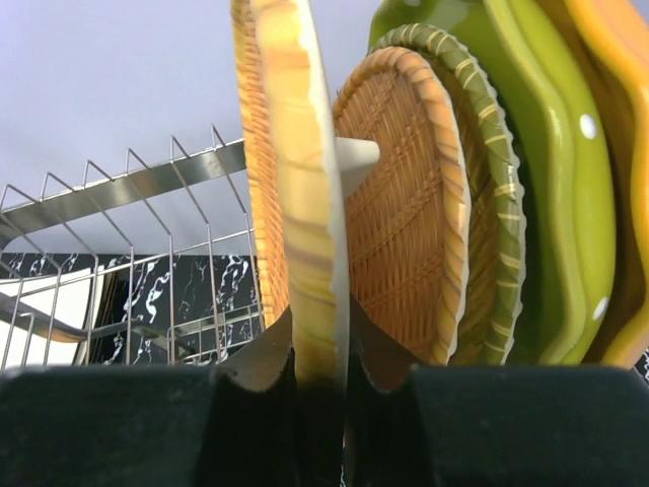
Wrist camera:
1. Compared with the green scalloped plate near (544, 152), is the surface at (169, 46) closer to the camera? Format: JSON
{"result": false}
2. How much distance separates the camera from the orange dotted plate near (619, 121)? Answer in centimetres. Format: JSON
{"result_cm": 9.9}
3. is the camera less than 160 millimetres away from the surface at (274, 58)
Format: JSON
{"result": true}
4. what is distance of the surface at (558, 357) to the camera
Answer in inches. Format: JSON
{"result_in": 4.3}
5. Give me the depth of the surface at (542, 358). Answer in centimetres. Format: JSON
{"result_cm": 11.5}
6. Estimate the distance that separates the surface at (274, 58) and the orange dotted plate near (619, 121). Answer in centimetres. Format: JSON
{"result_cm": 8.7}
